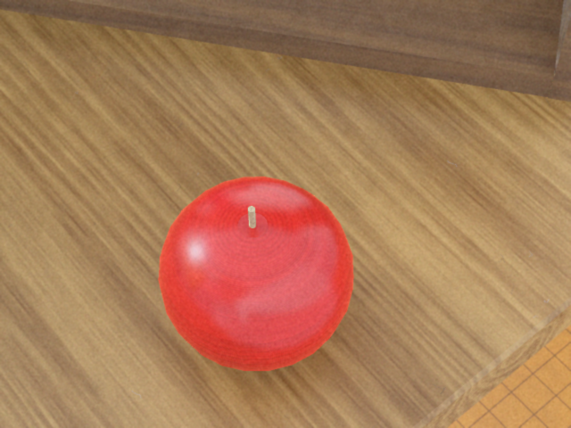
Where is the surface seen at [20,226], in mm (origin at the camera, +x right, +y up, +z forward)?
(-112, -5, 480)

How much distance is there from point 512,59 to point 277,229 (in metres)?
0.167

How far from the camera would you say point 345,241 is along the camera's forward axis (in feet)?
1.368

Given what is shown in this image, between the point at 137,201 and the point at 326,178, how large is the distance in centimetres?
8.1

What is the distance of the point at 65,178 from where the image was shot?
0.493m

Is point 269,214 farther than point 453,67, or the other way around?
point 453,67

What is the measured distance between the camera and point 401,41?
1.685 ft

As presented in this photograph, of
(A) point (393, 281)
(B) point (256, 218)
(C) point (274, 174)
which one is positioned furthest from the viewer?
(C) point (274, 174)

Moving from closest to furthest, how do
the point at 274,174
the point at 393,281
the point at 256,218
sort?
the point at 256,218 → the point at 393,281 → the point at 274,174

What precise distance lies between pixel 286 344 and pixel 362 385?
5.0cm

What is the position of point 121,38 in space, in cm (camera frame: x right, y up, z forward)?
(-7.7, 8.2, 53.6)

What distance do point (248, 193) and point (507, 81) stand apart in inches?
6.31

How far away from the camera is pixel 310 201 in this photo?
413 millimetres

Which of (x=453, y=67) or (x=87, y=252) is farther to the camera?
(x=453, y=67)

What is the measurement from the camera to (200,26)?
52.6 centimetres

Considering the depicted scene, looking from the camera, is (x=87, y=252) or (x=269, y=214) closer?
(x=269, y=214)

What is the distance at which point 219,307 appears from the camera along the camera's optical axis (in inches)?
15.51

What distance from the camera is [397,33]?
0.516m

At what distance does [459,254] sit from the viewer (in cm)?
46.8

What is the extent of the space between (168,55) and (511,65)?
157 mm

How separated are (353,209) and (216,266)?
104 mm

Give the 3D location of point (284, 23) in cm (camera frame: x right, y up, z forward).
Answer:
(-0.1, 8.7, 52.1)

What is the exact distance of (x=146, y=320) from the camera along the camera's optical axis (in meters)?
0.454
